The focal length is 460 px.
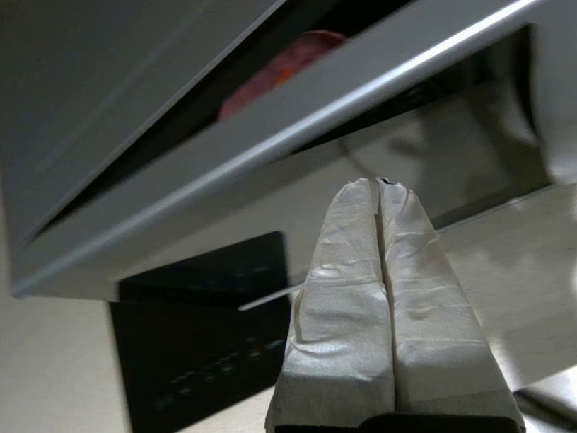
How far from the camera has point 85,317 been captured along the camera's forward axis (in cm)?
79.1

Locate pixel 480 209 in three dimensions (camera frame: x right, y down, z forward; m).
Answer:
(0.179, -0.006, 0.409)

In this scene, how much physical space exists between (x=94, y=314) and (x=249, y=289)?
40.6 centimetres

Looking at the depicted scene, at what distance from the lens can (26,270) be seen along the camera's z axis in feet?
1.086

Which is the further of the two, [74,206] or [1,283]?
[1,283]

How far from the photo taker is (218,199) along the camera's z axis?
10.09 inches

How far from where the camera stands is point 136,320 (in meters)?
0.701

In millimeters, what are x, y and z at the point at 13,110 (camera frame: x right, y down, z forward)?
(-227, -88, 397)

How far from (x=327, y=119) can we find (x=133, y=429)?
62.4 cm

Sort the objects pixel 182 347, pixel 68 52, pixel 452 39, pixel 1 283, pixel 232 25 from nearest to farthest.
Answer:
1. pixel 452 39
2. pixel 232 25
3. pixel 68 52
4. pixel 182 347
5. pixel 1 283

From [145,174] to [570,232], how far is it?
13.86 inches

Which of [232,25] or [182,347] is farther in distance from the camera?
[182,347]

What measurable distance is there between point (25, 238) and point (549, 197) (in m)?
0.430

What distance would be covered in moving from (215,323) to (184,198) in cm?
38.0

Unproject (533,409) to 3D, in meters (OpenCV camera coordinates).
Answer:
(0.214, 0.169, 0.376)

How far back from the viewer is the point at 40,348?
853mm

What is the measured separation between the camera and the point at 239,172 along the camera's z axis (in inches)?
9.21

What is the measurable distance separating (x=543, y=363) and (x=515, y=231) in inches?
4.69

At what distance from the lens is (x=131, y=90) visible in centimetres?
29.2

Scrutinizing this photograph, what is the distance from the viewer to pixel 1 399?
0.903 m

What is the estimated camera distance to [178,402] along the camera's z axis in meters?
0.617

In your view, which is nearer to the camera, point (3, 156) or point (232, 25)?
point (232, 25)

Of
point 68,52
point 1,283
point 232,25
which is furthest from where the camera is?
point 1,283
